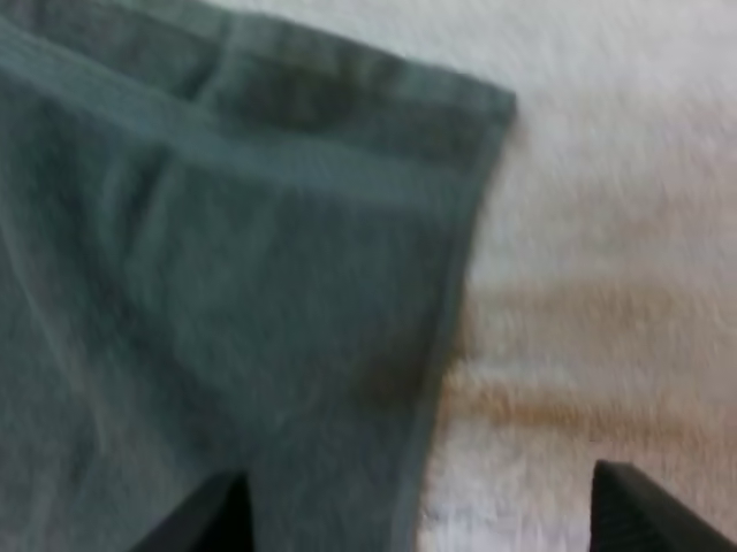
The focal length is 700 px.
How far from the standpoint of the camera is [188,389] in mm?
292

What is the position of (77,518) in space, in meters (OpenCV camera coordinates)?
(-0.126, 0.097, 0.298)

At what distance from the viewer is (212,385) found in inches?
11.47

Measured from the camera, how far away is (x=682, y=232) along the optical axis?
0.931ft

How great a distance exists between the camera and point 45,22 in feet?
1.070

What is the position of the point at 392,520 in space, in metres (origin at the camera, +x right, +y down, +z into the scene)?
(0.006, 0.093, 0.282)

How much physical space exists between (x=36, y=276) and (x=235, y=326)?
0.094 m

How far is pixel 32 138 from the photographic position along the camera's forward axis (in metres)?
0.316

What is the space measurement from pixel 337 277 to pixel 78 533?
153 mm

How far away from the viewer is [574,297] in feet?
0.939

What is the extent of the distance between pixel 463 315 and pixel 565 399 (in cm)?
5.3

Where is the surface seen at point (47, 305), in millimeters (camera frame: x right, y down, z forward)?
(-142, 8, 306)

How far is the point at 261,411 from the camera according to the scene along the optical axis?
0.288 meters

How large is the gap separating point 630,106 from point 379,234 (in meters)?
0.115

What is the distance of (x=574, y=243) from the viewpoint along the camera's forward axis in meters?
0.288

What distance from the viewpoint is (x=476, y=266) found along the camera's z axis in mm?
290

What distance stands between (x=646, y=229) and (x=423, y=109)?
0.342 ft

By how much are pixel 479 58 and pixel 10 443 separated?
259 mm
